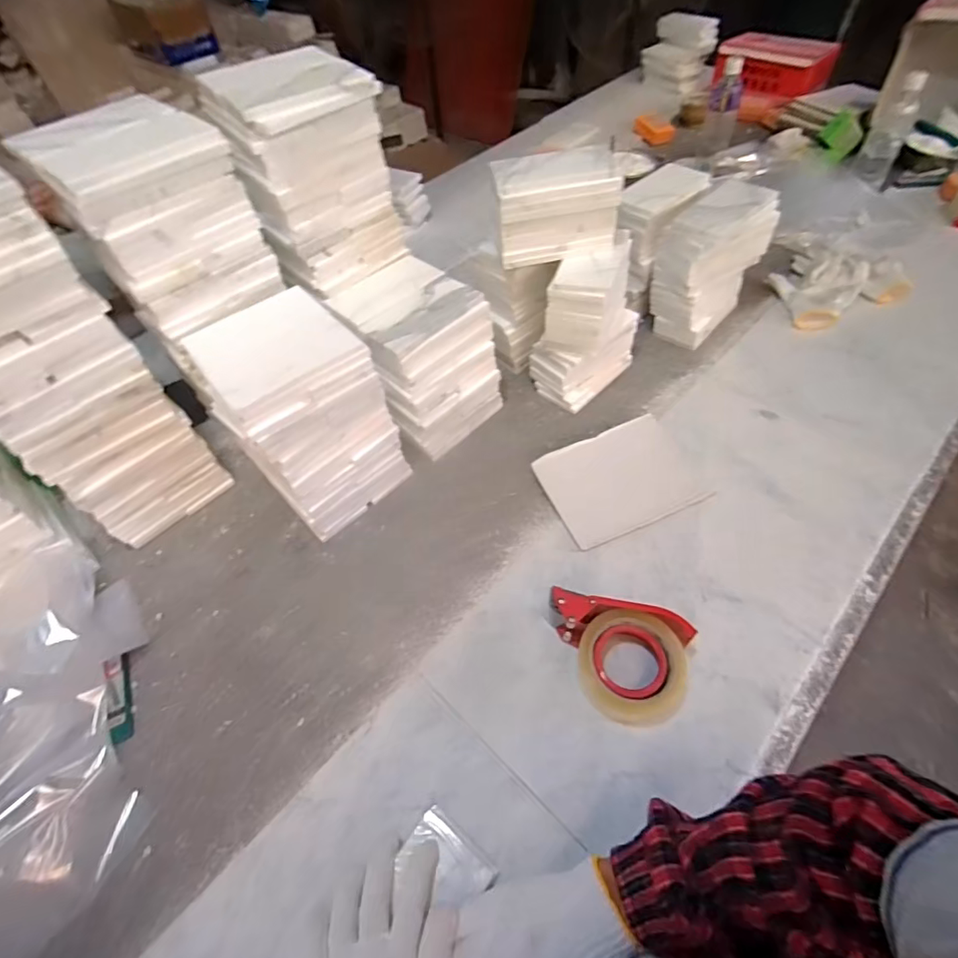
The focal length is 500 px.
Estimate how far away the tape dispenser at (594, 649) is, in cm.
49.9
